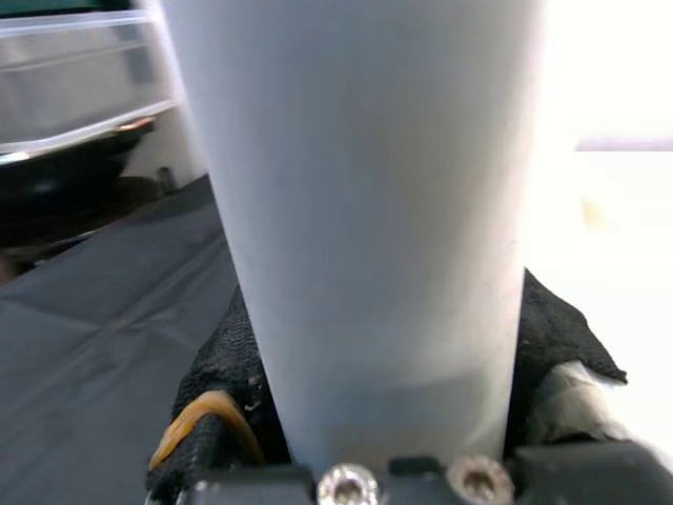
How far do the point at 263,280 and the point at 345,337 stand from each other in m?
0.015

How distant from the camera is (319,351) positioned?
61 mm

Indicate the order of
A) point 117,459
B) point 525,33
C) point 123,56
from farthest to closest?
point 123,56 → point 117,459 → point 525,33

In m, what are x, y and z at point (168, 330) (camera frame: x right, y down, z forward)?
(-0.106, 0.050, 0.259)

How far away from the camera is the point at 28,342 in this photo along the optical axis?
0.818 ft

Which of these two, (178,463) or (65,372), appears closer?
(178,463)

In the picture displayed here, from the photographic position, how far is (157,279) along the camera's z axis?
30.1 centimetres

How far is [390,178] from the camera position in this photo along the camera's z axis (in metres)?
0.054

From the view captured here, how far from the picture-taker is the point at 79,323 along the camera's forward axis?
0.263 m

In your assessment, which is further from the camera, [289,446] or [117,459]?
[117,459]

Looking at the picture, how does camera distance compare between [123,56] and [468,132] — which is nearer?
[468,132]

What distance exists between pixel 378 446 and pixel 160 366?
0.210 metres

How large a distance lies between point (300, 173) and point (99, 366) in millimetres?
236

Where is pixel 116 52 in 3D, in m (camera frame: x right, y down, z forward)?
(-0.311, -0.270, 0.577)

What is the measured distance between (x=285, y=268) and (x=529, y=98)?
39mm

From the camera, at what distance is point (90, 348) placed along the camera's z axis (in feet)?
0.807

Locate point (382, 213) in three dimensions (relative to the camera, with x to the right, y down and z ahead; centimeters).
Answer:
(0.5, -0.5, 5.6)

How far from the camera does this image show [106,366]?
235mm

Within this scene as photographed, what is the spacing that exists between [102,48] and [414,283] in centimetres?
66.7

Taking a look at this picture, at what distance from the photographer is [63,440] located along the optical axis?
0.198m

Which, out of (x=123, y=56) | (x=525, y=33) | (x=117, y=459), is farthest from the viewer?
(x=123, y=56)

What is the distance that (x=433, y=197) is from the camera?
0.055 m
